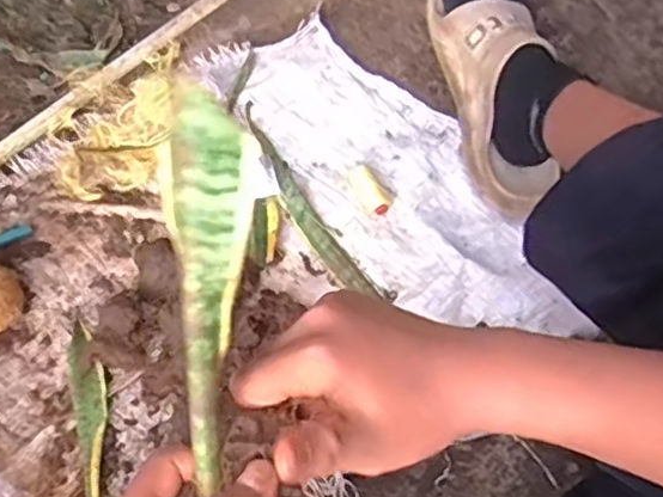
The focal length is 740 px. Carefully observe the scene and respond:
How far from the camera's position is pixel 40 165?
0.807 m

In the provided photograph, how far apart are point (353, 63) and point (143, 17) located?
265 mm

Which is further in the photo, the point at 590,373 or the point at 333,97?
the point at 333,97

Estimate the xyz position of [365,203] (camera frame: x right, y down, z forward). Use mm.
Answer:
(31, -47, 822)

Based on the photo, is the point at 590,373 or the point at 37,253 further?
the point at 37,253

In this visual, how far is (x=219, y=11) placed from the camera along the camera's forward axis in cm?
90.7

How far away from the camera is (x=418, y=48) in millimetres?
922

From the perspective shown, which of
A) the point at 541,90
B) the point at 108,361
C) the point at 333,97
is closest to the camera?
the point at 108,361

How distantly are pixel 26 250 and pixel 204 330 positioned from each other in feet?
1.800

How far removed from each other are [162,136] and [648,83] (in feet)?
1.867

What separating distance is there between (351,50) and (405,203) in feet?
0.707

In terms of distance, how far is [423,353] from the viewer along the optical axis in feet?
1.179

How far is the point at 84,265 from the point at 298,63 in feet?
1.155

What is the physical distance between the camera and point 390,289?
2.586ft

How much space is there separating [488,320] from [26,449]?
47.9 centimetres

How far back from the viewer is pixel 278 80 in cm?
88.2

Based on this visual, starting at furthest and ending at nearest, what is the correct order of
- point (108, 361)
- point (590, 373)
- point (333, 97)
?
point (333, 97)
point (108, 361)
point (590, 373)

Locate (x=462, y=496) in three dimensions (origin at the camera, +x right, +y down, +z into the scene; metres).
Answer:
(0.118, 0.235, 0.713)

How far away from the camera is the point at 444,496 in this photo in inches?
27.99

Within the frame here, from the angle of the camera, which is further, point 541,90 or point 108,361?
point 541,90

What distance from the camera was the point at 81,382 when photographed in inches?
27.70

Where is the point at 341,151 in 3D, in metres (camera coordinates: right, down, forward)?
(0.005, -0.109, 0.855)

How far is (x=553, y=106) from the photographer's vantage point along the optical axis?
2.471 ft
